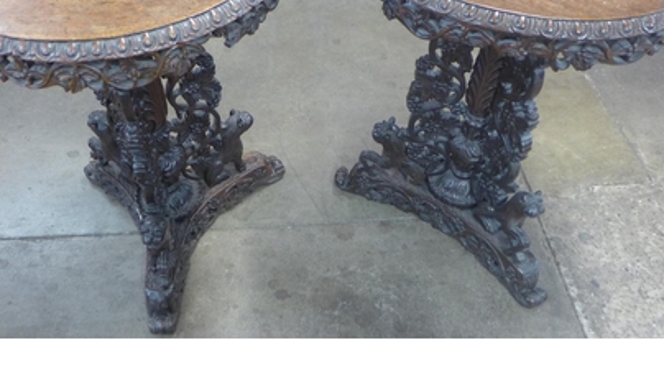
Query: What is the depth value of the table leg at (175,173), in m? Roughly is fine. Leave out the unit.
Result: 1.5
